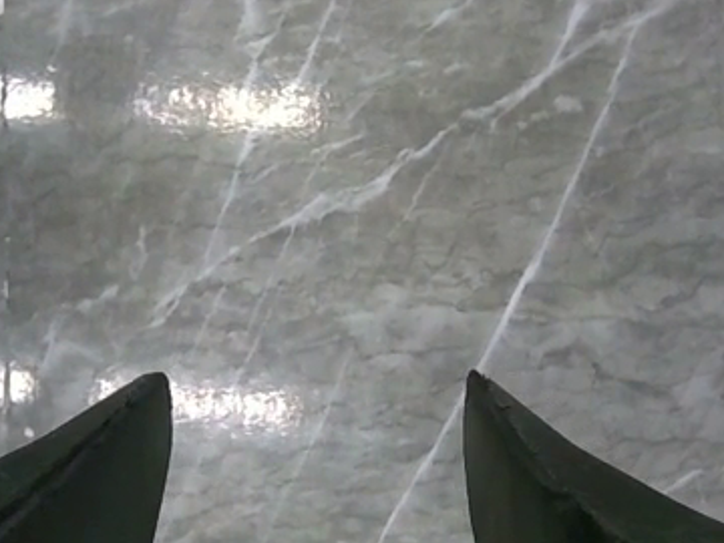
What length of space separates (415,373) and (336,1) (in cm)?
13.0

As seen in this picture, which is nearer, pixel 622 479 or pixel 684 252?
pixel 622 479

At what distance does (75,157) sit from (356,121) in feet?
0.337

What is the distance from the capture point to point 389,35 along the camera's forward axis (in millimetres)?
267

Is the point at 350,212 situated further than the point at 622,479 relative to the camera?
Yes

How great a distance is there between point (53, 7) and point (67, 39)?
0.012m

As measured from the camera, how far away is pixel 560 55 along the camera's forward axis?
26.2 cm

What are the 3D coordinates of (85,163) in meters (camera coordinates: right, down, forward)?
(-0.100, -0.039, 0.283)

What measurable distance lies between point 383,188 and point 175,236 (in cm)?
7.6

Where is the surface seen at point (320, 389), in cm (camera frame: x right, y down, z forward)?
(-1.5, 4.3, 28.5)

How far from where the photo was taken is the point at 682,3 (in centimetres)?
25.7

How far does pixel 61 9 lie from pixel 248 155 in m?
0.084

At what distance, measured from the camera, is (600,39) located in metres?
0.261

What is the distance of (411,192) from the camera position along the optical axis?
0.273 meters

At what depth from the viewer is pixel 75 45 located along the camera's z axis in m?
0.278

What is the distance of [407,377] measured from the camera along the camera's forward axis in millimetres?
281

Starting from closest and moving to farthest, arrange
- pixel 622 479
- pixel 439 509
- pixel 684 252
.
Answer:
1. pixel 622 479
2. pixel 684 252
3. pixel 439 509

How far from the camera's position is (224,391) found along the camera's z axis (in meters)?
0.289

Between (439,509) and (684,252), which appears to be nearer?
(684,252)

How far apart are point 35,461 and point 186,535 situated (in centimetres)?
21.6

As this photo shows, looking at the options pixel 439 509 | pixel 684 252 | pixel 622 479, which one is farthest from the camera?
pixel 439 509

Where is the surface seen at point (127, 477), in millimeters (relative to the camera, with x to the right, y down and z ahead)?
(-35, 31, 117)

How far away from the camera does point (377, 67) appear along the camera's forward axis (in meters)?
0.269
